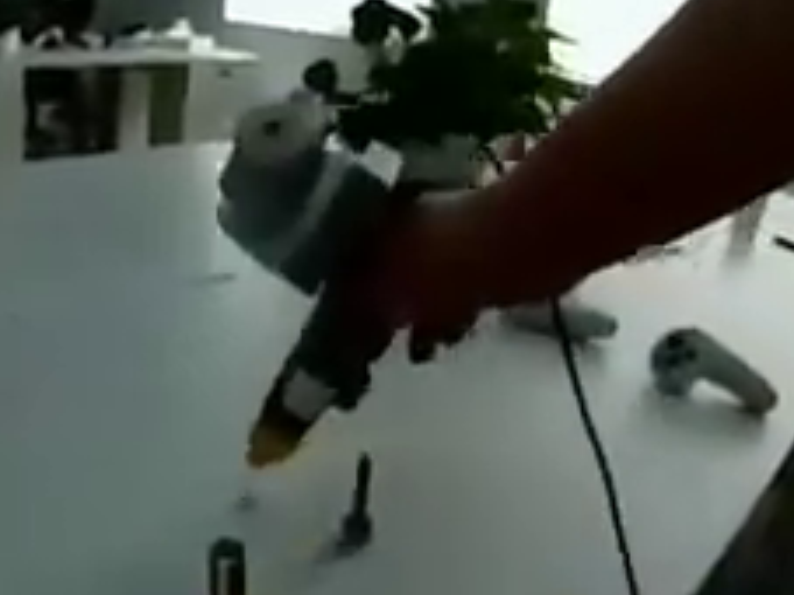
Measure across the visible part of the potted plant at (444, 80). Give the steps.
Real size ≈ 27.2 cm
Edge pixels: (393, 5), (492, 149)
Apparent size = √((492 − 393)² + (149 − 5)²) = 175 px
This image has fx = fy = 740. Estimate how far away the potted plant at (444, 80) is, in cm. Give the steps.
Distance = focal length × real size / apparent size = 740 × 27.2 / 175 = 115.0 cm
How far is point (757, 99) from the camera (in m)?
0.208
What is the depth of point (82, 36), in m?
3.677
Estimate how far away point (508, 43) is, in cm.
109.5
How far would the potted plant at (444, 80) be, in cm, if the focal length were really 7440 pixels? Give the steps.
Distance = focal length × real size / apparent size = 7440 × 27.2 / 175 = 1156.4 cm
